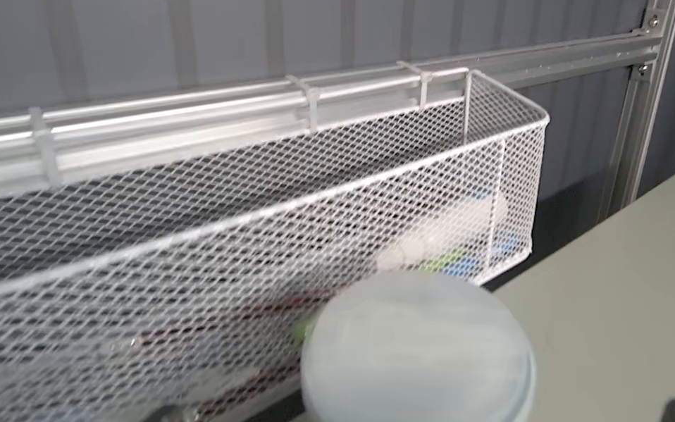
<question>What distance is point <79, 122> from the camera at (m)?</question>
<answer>0.268 m</answer>
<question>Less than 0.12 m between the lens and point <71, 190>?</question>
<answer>no</answer>
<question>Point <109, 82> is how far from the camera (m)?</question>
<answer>0.280 m</answer>
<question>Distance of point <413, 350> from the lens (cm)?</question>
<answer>15.7 cm</answer>
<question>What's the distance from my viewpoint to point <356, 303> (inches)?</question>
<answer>6.9 in</answer>
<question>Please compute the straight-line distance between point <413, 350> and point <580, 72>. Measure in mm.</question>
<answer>447 mm</answer>
